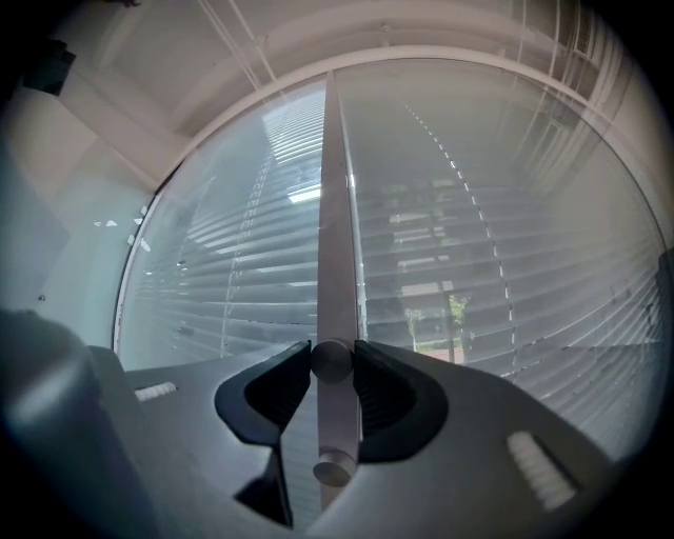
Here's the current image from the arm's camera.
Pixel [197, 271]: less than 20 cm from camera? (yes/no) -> no
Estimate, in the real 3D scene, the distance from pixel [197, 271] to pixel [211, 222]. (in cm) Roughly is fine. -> about 11 cm
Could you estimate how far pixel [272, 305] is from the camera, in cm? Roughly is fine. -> about 17 cm
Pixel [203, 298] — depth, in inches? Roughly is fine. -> about 8 in
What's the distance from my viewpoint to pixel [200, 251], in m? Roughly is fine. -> about 0.26 m
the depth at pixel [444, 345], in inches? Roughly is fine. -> about 5 in
